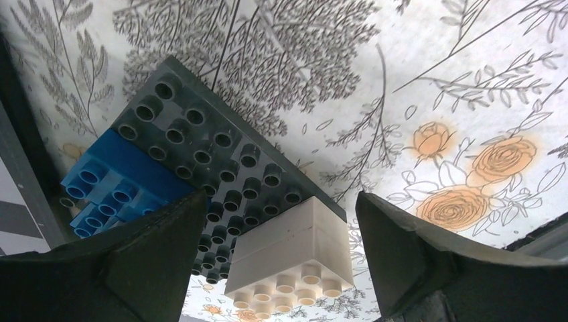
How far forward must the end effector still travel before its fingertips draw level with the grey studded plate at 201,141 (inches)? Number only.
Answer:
0.6
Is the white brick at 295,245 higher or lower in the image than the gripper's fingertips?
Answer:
Lower.
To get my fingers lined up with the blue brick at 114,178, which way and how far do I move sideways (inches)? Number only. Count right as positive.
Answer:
-3.0
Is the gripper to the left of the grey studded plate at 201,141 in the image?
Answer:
No.
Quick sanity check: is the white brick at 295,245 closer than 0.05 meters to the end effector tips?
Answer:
Yes.
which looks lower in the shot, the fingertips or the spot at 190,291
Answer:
The spot at 190,291.
